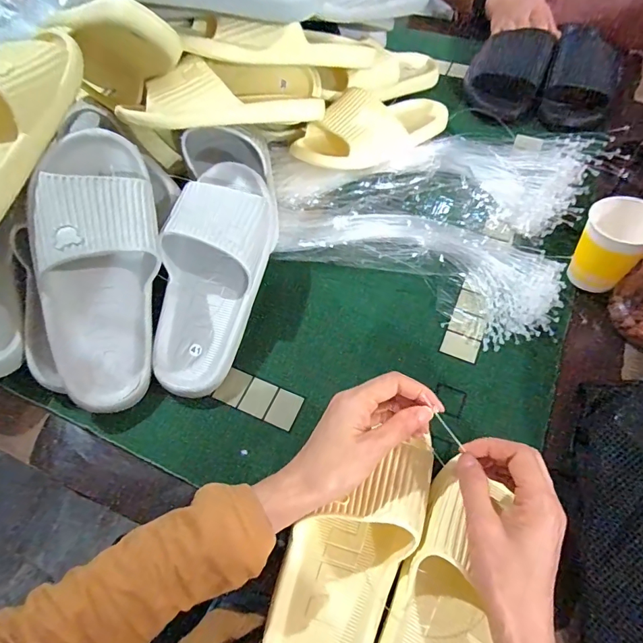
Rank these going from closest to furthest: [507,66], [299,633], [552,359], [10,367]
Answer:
[299,633], [10,367], [552,359], [507,66]

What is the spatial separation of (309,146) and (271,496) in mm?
456

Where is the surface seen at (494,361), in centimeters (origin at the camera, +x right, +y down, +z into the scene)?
(18.6, 4.7, 44.6)

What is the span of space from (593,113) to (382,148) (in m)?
0.329

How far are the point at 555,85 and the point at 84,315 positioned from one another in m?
0.716

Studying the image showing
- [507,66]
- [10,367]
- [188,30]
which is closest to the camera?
[10,367]

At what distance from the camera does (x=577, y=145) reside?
1.820 feet

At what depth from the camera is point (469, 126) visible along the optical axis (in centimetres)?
63.8

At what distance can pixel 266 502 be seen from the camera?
0.289 metres

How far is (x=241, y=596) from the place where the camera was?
439 millimetres

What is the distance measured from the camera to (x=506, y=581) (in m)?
0.256

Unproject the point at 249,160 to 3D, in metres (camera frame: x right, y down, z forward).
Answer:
(-0.102, -0.221, 0.593)

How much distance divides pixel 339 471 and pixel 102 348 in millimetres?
268

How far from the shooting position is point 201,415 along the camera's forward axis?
0.415 metres

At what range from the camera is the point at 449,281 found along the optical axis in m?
0.490

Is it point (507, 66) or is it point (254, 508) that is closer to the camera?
point (254, 508)

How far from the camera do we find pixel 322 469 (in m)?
0.294

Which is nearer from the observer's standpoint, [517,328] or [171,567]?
[171,567]

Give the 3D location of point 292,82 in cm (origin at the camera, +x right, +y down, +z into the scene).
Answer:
(-4.0, -31.7, 58.2)

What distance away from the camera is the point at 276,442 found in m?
0.403

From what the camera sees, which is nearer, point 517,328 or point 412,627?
point 412,627

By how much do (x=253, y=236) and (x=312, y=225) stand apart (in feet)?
0.367

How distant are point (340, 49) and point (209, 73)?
0.548 ft
